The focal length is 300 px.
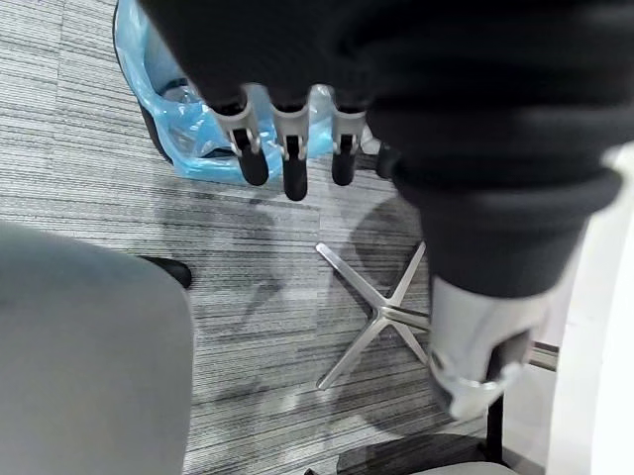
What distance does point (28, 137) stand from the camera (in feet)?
1.504

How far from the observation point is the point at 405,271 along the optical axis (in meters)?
0.770

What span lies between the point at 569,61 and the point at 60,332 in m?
0.155

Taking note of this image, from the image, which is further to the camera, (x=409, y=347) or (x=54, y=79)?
(x=409, y=347)

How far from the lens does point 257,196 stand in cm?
62.9

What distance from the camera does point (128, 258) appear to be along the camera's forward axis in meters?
0.141

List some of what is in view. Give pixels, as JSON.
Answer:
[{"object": "blue bag", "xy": [188, 139]}]

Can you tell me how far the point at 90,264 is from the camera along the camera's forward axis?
4.83 inches

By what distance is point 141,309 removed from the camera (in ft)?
0.425

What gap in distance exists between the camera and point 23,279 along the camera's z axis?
103mm

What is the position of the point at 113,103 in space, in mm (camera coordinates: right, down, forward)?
(-362, -243, 510)

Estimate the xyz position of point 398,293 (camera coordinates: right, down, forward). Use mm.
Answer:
(179, 116, 744)

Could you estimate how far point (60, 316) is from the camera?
109 millimetres

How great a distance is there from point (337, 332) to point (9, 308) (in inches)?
25.89

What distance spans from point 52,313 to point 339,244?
0.626m

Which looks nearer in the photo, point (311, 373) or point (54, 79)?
point (54, 79)

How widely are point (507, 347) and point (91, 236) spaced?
0.605 metres

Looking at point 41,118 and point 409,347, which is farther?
point 409,347
